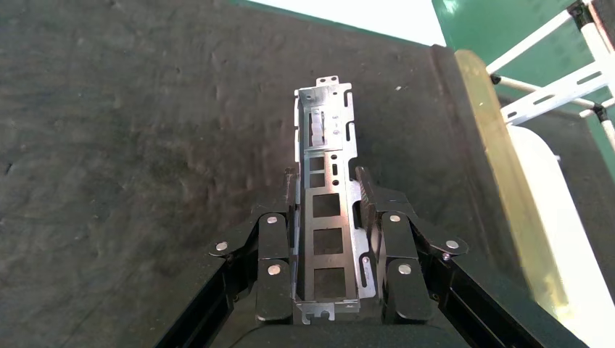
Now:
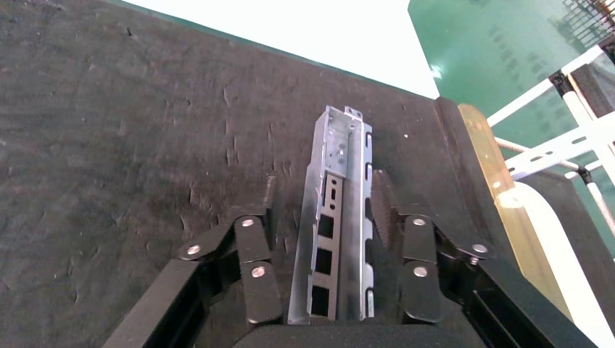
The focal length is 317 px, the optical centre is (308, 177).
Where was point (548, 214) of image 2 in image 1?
[547, 157]
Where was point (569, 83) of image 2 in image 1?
[589, 13]
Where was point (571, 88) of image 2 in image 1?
[590, 19]
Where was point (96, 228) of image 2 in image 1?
[106, 194]
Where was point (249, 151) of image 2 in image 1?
[241, 114]
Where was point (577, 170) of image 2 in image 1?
[592, 108]
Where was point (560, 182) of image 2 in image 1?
[573, 121]
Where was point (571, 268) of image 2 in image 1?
[565, 208]
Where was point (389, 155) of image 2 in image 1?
[381, 108]
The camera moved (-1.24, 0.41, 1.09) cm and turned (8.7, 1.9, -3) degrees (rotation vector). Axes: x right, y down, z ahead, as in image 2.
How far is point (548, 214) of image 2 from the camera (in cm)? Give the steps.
Match in image 1: (547, 157)
Lens distortion: small
Without the rotation = (547, 157) rotated by (-8.7, -1.9, 3) degrees = (531, 217)
Disparity in x = 531 − 548 = -17 px
Pixels from centre = 531 − 308 = 223 px
Depth = (focal length × move right − pixels from centre × move ahead) ÷ disparity = (317 × (-1.24) − 223 × 1.09) ÷ (-17) = (-393.08 − 243.07) ÷ (-17) = -636.15 ÷ (-17) = 37.4 cm
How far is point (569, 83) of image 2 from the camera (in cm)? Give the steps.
Match in image 1: (589, 13)
Lens distortion: small
Without the rotation = (589, 13) rotated by (-8.7, -1.9, 3) degrees = (561, 86)
Disparity in x = 561 − 569 = -8 px, too small to triangulate
Depth by eye ≈ 79.7 cm
